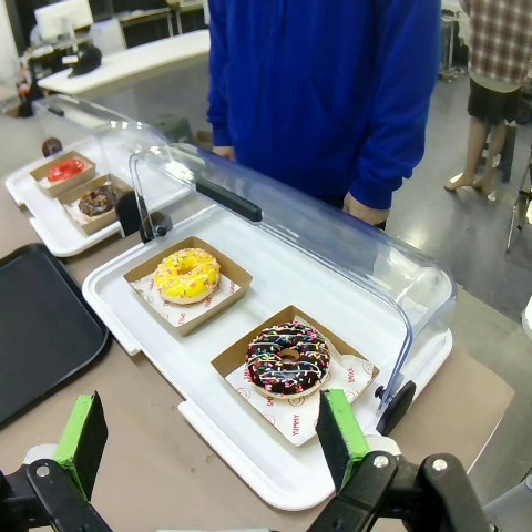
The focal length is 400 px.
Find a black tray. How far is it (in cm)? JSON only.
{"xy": [18, 331], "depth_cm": 54.8}
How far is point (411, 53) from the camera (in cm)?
47.7
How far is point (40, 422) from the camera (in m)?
0.433
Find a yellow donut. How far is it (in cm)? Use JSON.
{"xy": [187, 274], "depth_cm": 54.7}
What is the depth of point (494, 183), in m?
2.201
